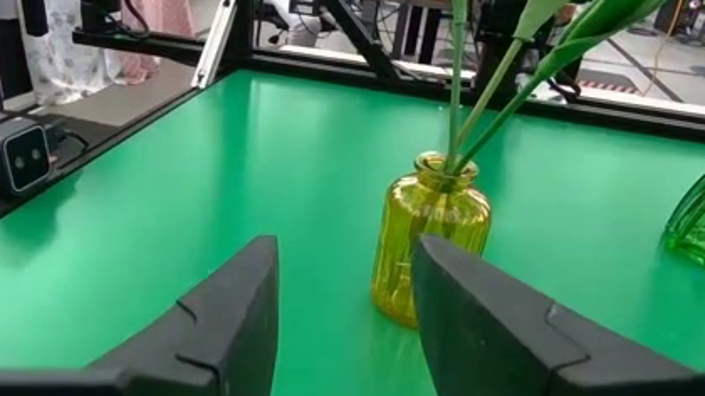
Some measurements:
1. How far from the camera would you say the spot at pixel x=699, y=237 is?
44.4 cm
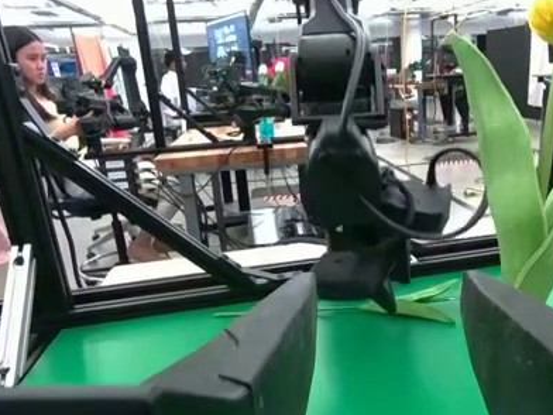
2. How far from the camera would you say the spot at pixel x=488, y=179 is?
15.2 cm
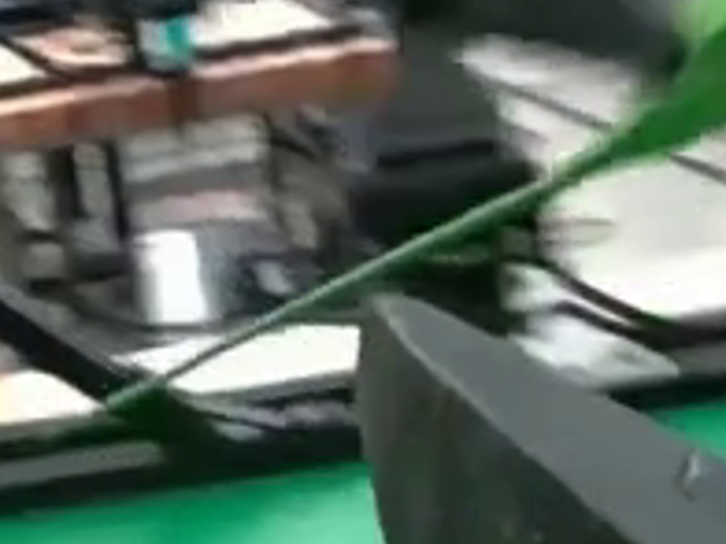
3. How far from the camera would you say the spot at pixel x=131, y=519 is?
56.9 cm
